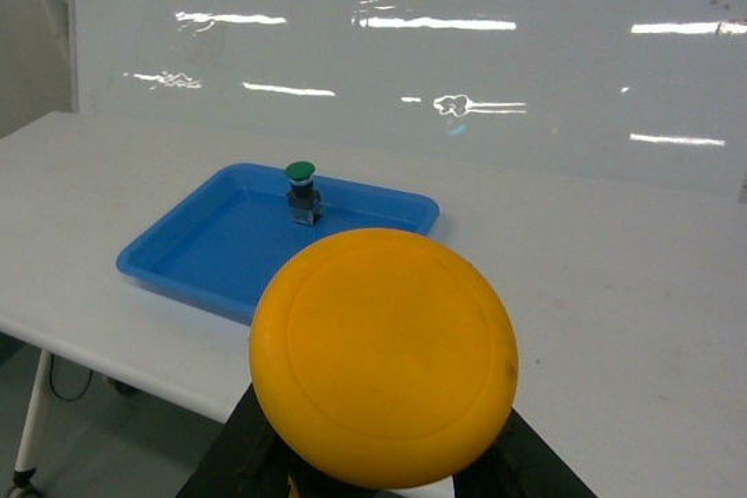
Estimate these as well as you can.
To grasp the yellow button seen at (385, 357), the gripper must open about 4 centimeters.
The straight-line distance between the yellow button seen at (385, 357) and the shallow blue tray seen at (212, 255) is 62 centimeters.
